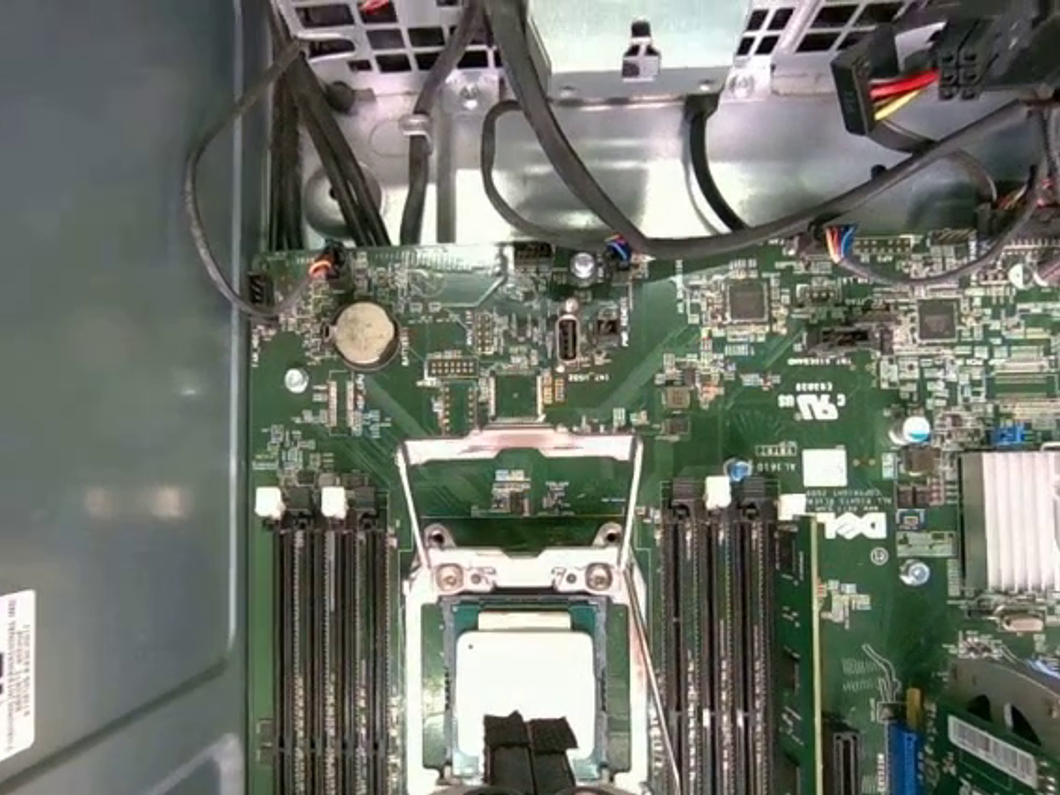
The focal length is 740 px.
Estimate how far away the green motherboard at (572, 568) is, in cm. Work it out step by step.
Physical span ≈ 22.6 cm
Endpoints: (249, 568), (965, 568)
Span in pixels = 965 - 249 = 716 px
Depth = focal length × physical span / span in pixels = 740 × 22.6 / 716 = 23.4 cm
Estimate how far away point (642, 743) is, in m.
0.230
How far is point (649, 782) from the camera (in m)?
0.229
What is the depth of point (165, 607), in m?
0.195
